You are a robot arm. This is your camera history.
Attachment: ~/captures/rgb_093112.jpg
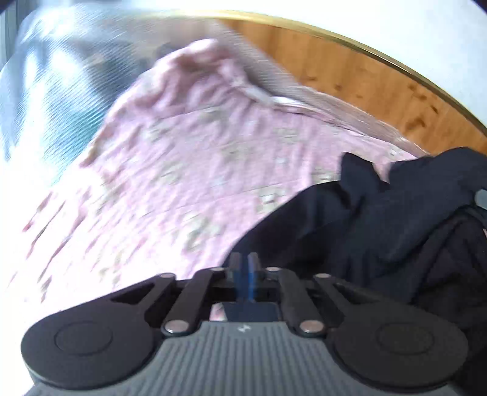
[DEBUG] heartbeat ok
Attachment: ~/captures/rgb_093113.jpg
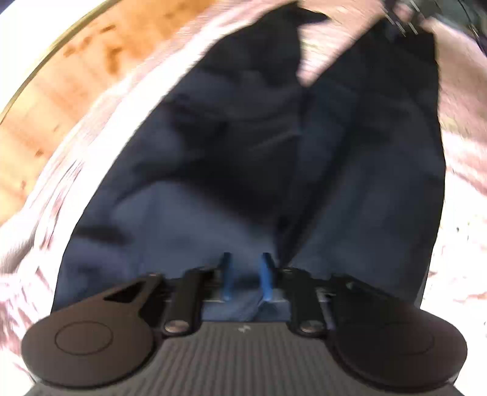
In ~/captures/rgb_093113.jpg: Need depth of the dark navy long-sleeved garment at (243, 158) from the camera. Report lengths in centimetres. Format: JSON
{"estimate_cm": 25.2}
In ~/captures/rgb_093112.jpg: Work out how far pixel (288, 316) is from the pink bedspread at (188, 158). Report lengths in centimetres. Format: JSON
{"estimate_cm": 38.3}
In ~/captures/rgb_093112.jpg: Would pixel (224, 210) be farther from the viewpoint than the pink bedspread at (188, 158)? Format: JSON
{"estimate": false}
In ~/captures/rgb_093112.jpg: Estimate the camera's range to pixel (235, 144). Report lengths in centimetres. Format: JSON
{"estimate_cm": 44.3}
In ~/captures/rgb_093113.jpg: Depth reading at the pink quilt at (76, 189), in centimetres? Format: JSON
{"estimate_cm": 31.0}
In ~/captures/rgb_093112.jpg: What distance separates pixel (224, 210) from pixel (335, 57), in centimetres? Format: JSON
{"estimate_cm": 42.3}
